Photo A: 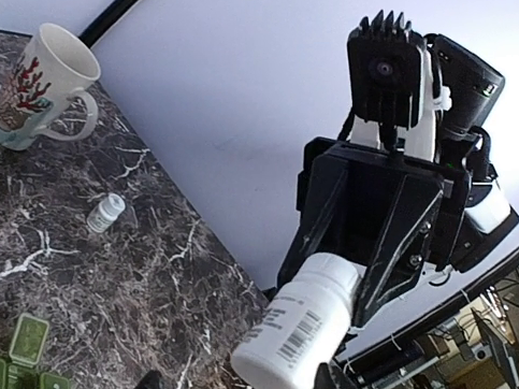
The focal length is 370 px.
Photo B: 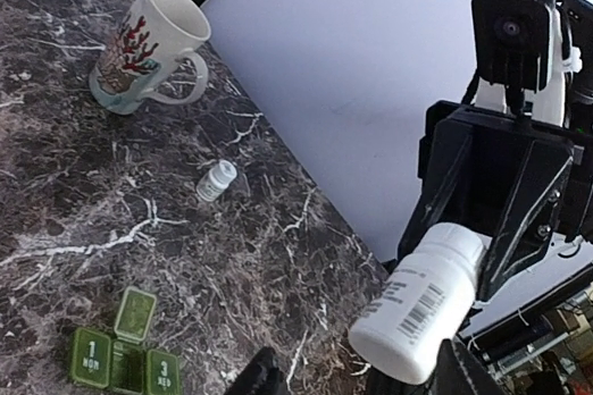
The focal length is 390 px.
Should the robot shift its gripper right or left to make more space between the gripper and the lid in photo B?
right
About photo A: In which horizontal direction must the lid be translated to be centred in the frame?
right
